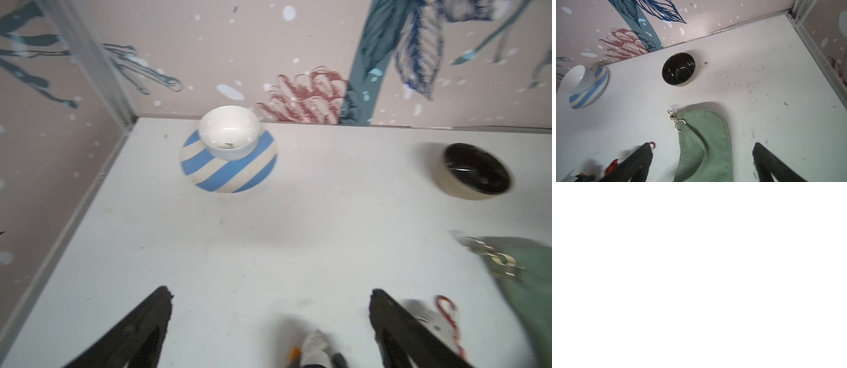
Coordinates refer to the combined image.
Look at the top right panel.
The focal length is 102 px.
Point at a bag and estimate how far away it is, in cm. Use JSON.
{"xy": [707, 141], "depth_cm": 28.4}
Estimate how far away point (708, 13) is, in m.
0.41
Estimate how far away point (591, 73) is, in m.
0.44
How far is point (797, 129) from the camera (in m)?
0.25
